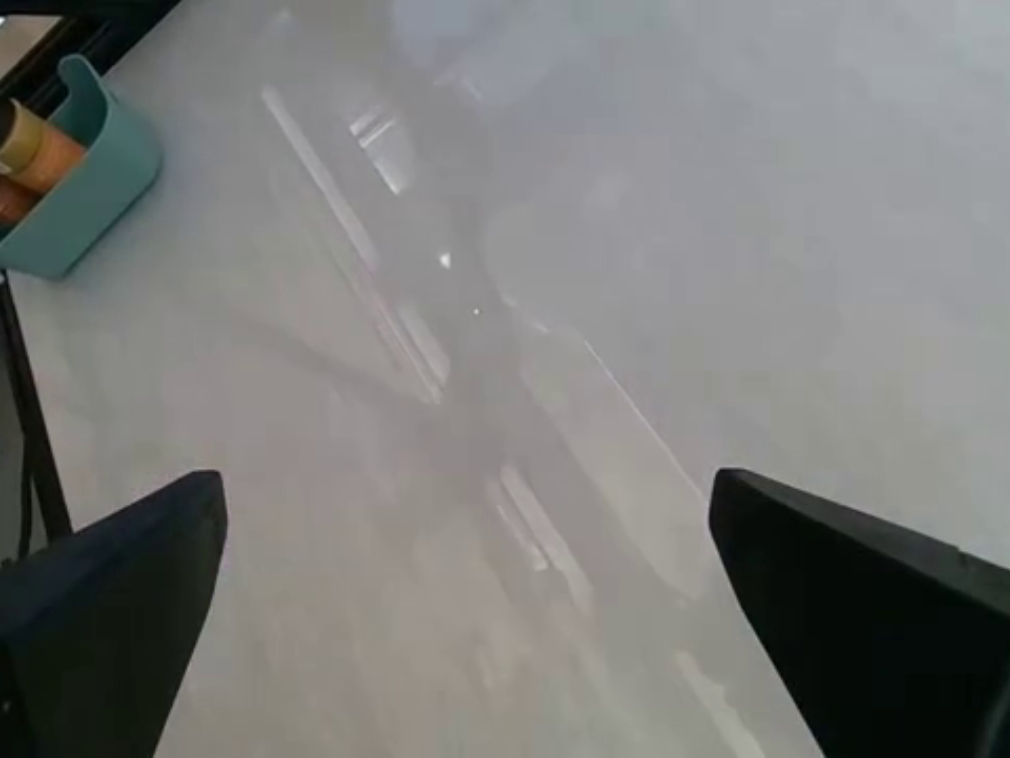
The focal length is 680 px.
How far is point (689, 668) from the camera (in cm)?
28.3
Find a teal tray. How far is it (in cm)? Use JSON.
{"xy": [47, 243], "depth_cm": 48.7}
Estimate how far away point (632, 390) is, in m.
0.322
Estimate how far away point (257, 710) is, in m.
0.360
